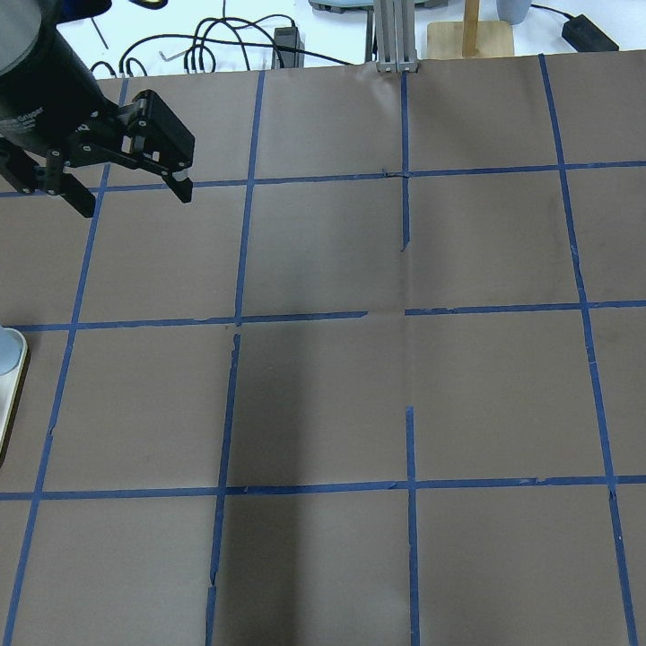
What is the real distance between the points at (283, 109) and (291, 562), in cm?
71.1
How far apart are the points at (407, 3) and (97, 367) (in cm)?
69.9
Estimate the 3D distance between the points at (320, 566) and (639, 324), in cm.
52.4
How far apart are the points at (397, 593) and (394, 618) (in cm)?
2.7
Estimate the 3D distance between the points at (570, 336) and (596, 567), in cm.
29.6
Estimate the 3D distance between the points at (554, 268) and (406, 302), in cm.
21.9
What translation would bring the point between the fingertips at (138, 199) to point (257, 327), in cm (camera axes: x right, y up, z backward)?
2.8, -11.5, -34.6
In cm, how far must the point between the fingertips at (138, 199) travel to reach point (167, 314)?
38.5
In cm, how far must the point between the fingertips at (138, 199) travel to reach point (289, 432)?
38.5
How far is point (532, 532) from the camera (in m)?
0.754
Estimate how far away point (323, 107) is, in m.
1.047
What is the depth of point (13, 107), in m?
0.396
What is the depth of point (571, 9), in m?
1.216
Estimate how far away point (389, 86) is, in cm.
104.8
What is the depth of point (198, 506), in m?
0.789
